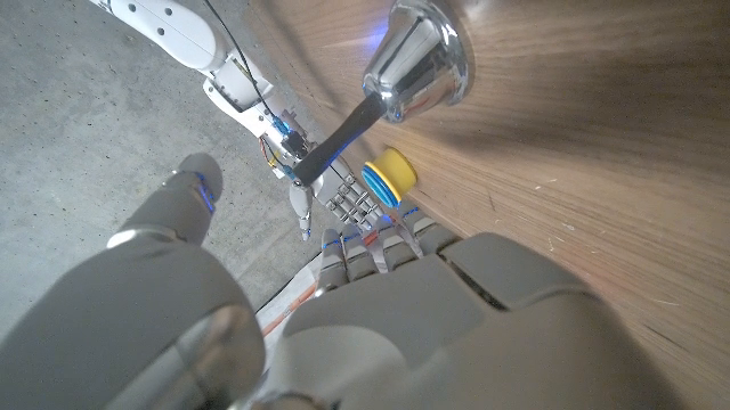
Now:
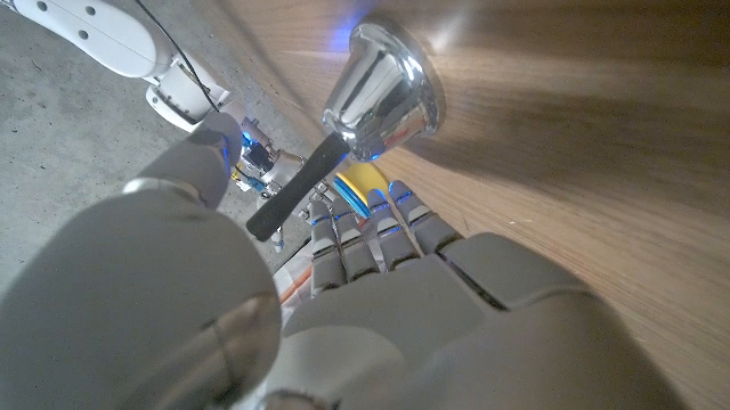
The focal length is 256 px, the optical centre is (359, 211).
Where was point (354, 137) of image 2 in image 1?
[391, 96]
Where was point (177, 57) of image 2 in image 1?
[232, 52]
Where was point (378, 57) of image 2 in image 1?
[416, 22]
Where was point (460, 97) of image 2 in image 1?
[489, 55]
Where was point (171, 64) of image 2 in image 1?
[226, 59]
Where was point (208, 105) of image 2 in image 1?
[255, 95]
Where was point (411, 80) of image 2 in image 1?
[446, 43]
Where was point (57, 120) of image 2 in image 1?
[123, 116]
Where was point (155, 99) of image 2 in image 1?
[211, 89]
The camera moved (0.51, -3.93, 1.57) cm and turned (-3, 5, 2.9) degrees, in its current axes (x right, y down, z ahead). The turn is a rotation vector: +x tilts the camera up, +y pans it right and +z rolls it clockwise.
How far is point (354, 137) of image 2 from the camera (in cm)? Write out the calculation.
In image 1: (391, 96)
Lens distortion: small, but non-square pixels can throw off triangulation
Depth: about 14.9 cm
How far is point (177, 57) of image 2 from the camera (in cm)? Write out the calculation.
In image 1: (232, 52)
Lens distortion: small, but non-square pixels can throw off triangulation
Depth: about 32.5 cm
